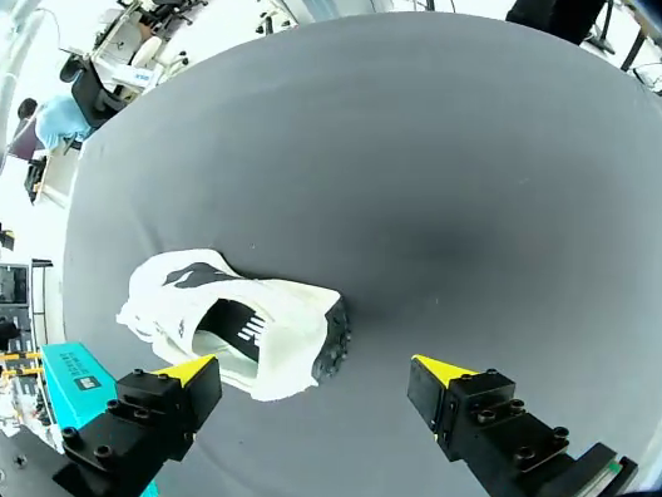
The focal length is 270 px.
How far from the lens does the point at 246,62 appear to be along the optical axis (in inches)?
12.87

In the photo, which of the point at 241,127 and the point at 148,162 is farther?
the point at 148,162

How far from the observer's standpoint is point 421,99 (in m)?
0.24

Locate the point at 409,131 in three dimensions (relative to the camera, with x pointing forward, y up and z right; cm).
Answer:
(24.0, 11.8, 7.9)

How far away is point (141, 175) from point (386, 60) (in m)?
0.44

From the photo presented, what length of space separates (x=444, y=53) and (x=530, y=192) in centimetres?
19.3

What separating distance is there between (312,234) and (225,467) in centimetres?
35.1

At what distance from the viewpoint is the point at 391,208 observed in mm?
237

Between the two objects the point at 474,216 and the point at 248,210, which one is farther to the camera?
the point at 248,210

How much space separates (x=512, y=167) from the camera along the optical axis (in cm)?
20.4

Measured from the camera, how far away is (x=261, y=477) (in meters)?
0.24

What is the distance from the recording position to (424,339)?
213 mm

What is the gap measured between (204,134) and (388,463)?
475mm

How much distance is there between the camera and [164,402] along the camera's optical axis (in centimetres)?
5.3

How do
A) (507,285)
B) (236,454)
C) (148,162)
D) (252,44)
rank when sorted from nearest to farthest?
(507,285)
(236,454)
(252,44)
(148,162)

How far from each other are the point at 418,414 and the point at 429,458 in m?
0.06

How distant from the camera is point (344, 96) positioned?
0.27 m

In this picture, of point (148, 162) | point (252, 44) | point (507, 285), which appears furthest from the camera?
point (148, 162)

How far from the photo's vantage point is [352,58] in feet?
0.89

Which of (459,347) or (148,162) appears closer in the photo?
(459,347)

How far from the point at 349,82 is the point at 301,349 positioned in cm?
28.4

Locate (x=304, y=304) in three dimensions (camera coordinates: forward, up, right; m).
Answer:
(0.193, -0.041, -0.020)

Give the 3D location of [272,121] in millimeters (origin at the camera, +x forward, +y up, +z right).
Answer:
(292, 156, -69)
